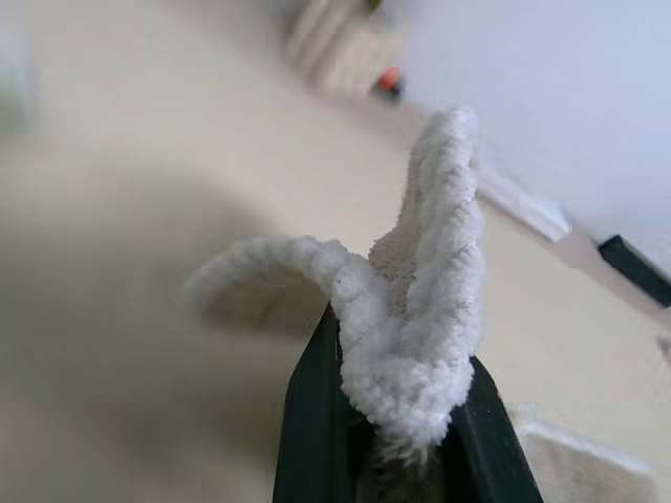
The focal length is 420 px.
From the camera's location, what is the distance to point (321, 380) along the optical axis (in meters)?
0.060

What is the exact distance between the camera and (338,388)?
0.059m

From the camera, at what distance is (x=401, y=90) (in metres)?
0.565

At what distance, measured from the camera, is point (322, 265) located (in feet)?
0.261

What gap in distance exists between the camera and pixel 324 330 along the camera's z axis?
0.220 feet

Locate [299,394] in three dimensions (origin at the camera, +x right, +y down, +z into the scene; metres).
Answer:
(-0.005, 0.021, 0.061)

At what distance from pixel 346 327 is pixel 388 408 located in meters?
0.014

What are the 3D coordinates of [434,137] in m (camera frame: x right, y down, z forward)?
(0.021, -0.025, 0.088)

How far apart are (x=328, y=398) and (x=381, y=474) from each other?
0.048 ft

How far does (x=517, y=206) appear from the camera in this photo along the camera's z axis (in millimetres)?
523

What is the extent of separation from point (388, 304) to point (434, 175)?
0.089 feet

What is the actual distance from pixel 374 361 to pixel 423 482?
1.8cm

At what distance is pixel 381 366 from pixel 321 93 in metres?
0.410

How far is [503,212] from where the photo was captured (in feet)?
1.720

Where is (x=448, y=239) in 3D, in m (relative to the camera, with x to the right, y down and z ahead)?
(0.018, -0.002, 0.068)

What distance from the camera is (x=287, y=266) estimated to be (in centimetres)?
8.7

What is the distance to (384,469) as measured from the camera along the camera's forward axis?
0.197ft

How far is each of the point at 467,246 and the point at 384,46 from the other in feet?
1.383
